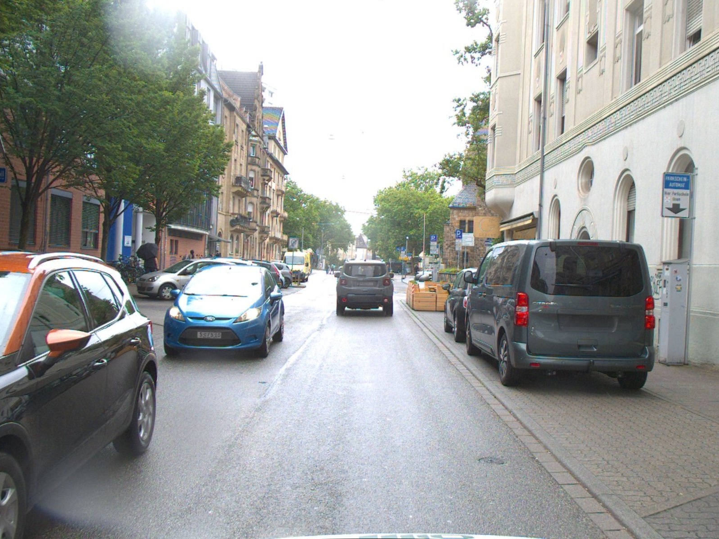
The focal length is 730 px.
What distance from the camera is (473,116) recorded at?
157ft

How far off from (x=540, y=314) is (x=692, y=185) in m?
7.11

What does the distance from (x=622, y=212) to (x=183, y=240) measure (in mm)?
44056

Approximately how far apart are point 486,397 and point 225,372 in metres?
3.94

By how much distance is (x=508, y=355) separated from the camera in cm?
920

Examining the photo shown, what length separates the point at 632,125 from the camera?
53.4 ft

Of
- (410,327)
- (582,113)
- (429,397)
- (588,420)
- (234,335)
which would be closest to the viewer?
(588,420)

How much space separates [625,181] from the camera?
16.9 m

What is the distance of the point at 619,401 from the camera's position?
333 inches

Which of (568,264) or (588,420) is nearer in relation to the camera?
(588,420)

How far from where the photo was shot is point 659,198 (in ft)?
47.8

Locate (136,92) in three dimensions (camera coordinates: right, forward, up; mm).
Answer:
(-6235, 20431, 4723)

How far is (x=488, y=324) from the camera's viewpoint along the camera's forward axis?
10972mm

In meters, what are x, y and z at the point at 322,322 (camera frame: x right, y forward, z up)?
(-0.98, 19.57, -1.36)

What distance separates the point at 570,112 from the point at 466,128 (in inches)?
993

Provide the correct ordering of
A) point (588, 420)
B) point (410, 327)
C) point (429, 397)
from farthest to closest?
point (410, 327)
point (429, 397)
point (588, 420)

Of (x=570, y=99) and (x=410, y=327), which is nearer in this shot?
(x=410, y=327)

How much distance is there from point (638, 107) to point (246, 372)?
34.9 ft

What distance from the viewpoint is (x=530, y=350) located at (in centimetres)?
894

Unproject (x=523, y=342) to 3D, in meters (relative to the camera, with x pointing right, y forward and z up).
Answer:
(2.04, 8.96, -0.87)

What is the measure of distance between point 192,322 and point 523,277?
531cm

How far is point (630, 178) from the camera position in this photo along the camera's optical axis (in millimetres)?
16754

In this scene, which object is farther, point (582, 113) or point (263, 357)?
point (582, 113)
